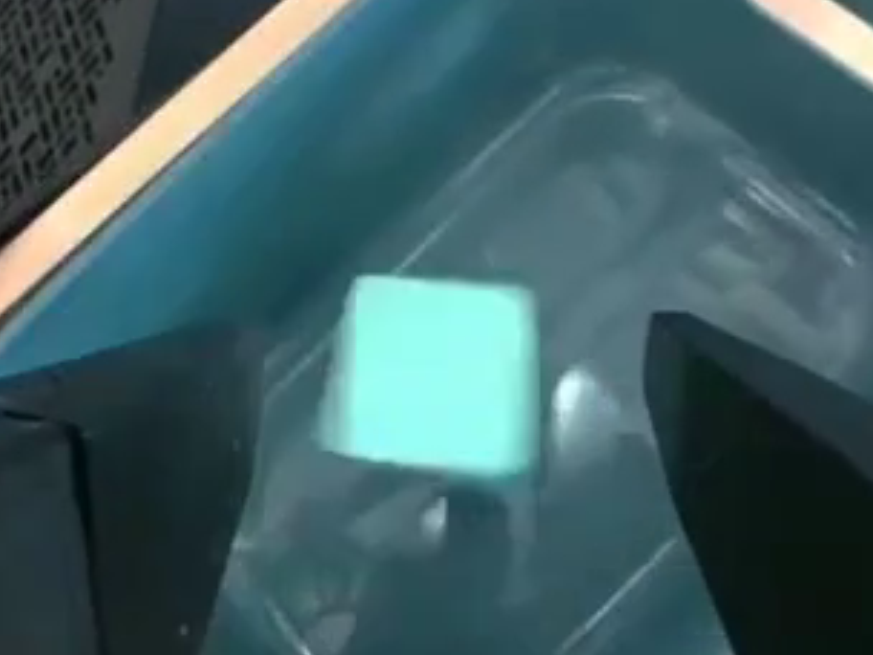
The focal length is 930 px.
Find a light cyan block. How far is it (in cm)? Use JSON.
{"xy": [435, 374], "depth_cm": 14.9}
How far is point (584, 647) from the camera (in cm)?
15.9
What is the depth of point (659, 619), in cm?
15.5
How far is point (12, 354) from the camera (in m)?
0.14
